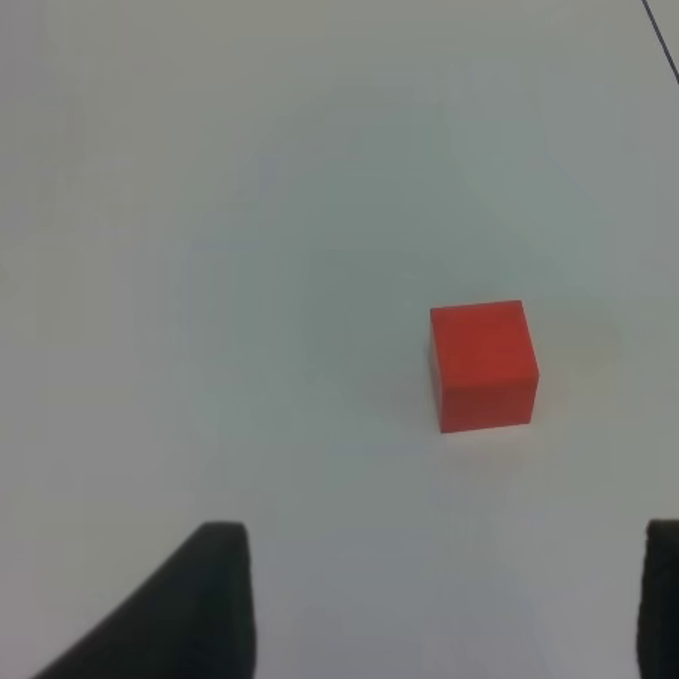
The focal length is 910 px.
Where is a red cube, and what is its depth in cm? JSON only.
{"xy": [483, 364], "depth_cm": 35.2}
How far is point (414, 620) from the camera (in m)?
0.328
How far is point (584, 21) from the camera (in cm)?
57.1
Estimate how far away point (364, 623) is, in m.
0.327
